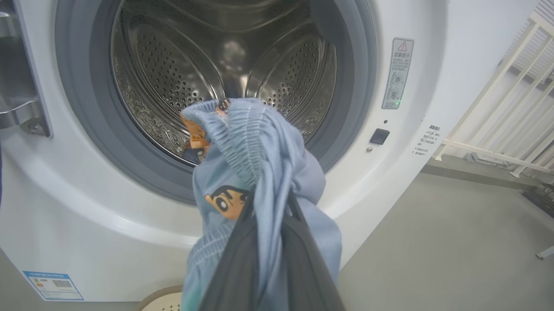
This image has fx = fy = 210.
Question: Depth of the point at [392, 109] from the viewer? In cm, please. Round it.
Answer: 28

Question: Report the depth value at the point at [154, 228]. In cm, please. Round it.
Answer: 33

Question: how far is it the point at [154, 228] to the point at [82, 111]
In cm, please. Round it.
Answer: 20

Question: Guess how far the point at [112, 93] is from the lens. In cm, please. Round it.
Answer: 26

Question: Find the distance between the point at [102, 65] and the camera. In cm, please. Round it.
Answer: 23

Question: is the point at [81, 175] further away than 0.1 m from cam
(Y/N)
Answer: Y

